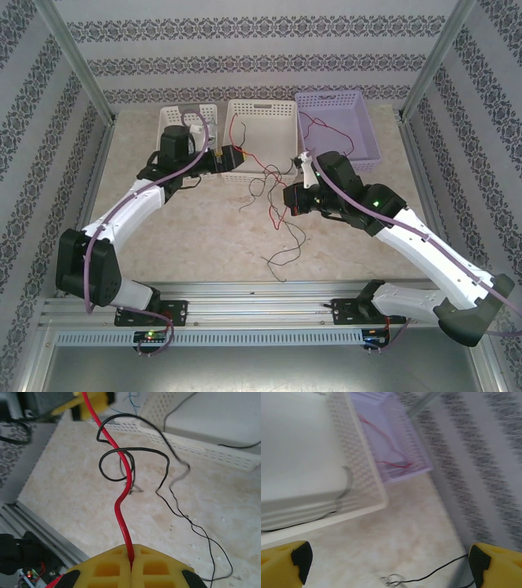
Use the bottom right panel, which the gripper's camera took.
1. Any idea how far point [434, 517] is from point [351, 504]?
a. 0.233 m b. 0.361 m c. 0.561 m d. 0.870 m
b. 0.361 m
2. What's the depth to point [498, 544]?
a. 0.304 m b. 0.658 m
b. 0.658 m
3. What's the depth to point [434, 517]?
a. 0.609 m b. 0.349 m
a. 0.609 m
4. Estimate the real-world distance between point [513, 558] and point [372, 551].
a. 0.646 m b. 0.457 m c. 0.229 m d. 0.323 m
d. 0.323 m
